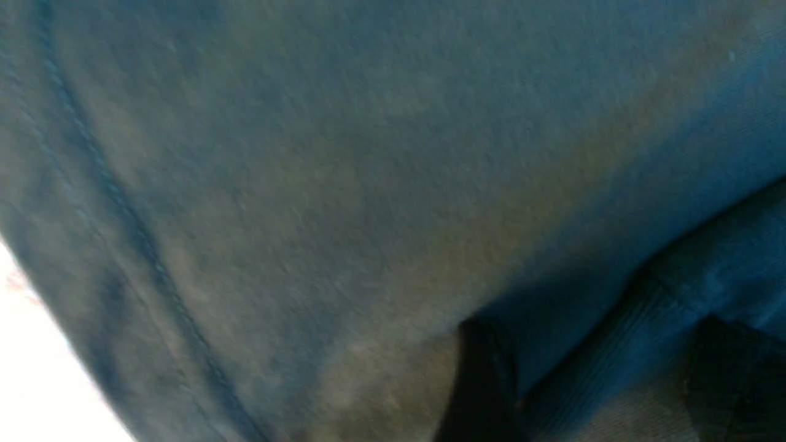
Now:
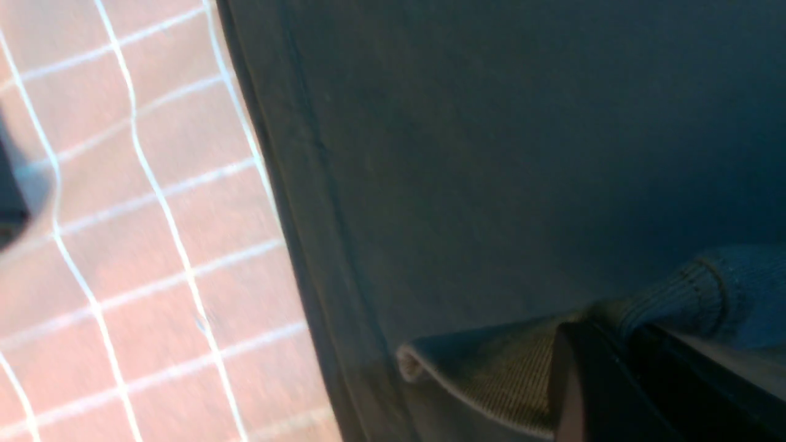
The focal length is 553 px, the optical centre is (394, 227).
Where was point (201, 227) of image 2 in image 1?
out of view
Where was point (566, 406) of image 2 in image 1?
on the gripper
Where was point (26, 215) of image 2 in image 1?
out of view
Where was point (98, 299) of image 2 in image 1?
out of view
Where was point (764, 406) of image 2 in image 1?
on the gripper
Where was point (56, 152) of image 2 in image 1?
out of view
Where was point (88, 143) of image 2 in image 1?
out of view
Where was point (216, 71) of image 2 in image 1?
out of view
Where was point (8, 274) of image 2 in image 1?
out of view
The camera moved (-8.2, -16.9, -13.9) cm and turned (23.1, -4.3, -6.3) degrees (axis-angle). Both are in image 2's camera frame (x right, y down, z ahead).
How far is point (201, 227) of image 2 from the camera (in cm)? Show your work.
Same point in image 1: out of view, so can't triangulate
Depth by eye ≈ 25.8 cm
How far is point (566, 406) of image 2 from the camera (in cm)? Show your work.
Same point in image 1: it moves with the camera, so can't triangulate
Depth by eye ≈ 10.5 cm
